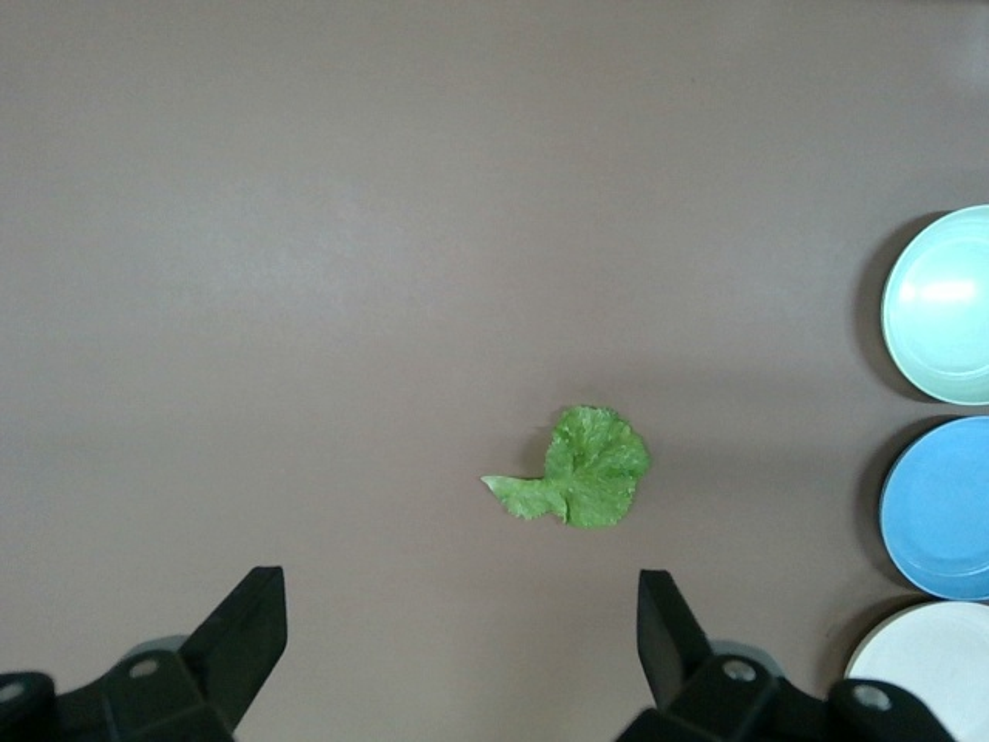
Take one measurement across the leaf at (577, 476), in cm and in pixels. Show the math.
Actual span ≈ 14.5 cm
Edge pixels: (526, 519), (634, 431)
Span in pixels = sqrt((634 - 526)^2 + (519 - 431)^2) = 139 px
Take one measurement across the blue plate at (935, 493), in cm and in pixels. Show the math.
Actual span ≈ 17.7 cm
Edge pixels: (934, 430), (934, 594)
Span in pixels = 594 - 430 = 164 px
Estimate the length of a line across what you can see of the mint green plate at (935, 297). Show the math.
Actual span ≈ 17.7 cm
Edge pixels: (935, 221), (935, 398)
Span in pixels = 398 - 221 = 177 px
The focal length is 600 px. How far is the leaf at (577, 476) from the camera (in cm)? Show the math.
Depth = focal length * actual span / span in pixels = 600 * 14.5 / 139 = 62.6 cm
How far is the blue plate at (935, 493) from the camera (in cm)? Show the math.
Depth = focal length * actual span / span in pixels = 600 * 17.7 / 164 = 64.8 cm
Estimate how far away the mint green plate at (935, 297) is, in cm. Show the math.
Depth = focal length * actual span / span in pixels = 600 * 17.7 / 177 = 60.0 cm
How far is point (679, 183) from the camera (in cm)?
60.1
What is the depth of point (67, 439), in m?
0.622
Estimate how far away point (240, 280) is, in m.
0.606
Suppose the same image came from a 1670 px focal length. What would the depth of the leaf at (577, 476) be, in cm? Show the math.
Depth = focal length * actual span / span in pixels = 1670 * 14.5 / 139 = 174.2 cm
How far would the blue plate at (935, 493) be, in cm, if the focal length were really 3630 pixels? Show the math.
Depth = focal length * actual span / span in pixels = 3630 * 17.7 / 164 = 391.8 cm
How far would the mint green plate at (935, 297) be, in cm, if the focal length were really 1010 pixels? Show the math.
Depth = focal length * actual span / span in pixels = 1010 * 17.7 / 177 = 101.0 cm
